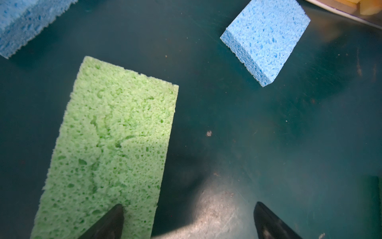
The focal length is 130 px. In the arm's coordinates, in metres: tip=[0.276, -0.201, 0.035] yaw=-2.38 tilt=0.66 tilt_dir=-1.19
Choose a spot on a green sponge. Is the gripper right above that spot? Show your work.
Green sponge: pixel (109, 145)
Spot straight below the gripper: (179, 195)
Error right in the picture ≈ -0.053 m
Error up in the picture ≈ 0.040 m
Picture right, in the arm's axes = (cos(yaw), sin(yaw)) = (cos(-2.38), sin(-2.38)) = (-0.724, -0.690)
Picture up, in the arm's axes = (-sin(yaw), cos(yaw)) = (0.690, -0.724)
Move = error right · picture right + error up · picture up = -0.053 · (-0.724, -0.690) + 0.040 · (0.690, -0.724) = (0.066, 0.008) m
Goal = tip + move = (0.276, -0.201) + (0.066, 0.008) = (0.342, -0.193) m
Distance to move = √(0.066² + 0.008²) = 0.066 m
Lined up (within 0.02 m)? 0.066 ≥ 0.02, so no
